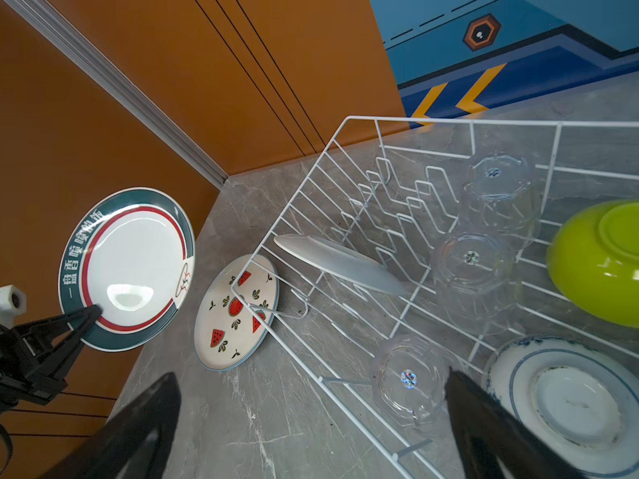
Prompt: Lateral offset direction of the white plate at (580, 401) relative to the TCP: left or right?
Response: My answer: right.

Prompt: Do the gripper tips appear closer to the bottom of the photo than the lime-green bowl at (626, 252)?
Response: Yes.

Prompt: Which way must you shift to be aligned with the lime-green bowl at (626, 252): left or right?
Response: Right, judging by the image.

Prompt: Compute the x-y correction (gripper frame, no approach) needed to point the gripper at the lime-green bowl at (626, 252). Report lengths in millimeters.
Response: Shift 251 millimeters right and 21 millimeters down.

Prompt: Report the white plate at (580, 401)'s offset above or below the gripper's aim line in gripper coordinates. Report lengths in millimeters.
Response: Shift 100 millimeters down.

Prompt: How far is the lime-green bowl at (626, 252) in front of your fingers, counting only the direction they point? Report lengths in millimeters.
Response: 119 millimeters along the approach axis.

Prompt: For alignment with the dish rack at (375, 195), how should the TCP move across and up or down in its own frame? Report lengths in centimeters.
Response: It's 12.2 centimeters right and 7.8 centimeters down in the gripper's frame.

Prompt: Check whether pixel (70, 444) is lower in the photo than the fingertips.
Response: Yes.

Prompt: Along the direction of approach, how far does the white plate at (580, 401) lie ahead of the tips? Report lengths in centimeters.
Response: 5.7 centimeters or so.

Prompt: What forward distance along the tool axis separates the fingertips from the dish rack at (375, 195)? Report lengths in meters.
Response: Roughly 0.406 meters ahead of the tips.

